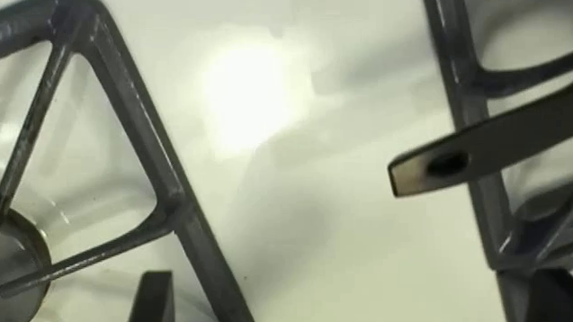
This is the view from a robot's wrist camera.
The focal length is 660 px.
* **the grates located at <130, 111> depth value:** 0.318 m.
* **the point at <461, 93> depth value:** 0.338 m.
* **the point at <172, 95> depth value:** 0.322 m.
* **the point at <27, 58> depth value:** 0.325 m.
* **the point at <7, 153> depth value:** 0.340 m.
